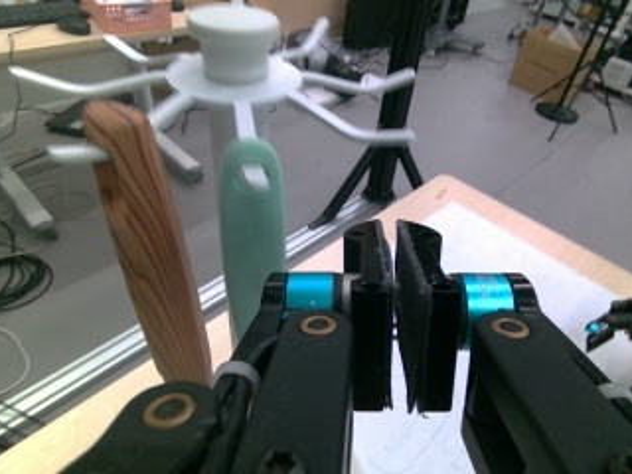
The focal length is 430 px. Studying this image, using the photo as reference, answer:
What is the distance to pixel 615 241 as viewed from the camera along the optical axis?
1.696 meters

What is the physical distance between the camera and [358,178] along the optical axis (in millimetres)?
1617

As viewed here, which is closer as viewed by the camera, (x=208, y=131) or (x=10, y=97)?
(x=10, y=97)

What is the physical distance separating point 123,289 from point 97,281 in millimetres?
93

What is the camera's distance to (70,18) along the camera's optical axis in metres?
1.300

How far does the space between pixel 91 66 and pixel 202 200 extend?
25.53 inches

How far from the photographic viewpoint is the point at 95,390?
1126 mm

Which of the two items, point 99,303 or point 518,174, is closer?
point 99,303

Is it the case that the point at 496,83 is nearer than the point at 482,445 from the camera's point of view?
No

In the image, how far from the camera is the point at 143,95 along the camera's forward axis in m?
1.820

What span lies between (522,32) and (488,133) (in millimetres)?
2090

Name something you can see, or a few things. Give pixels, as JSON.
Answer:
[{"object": "brown wooden handle", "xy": [147, 245]}]

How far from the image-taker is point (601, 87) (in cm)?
288.9

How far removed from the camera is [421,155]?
6.943ft

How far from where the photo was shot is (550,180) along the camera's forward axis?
201.5 centimetres

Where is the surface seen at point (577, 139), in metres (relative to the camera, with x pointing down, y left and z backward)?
(-0.568, -1.519, -2.366)

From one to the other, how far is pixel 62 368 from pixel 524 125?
8.189 feet

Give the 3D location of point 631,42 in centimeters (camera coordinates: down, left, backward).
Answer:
(-136.8, -221.1, -282.3)
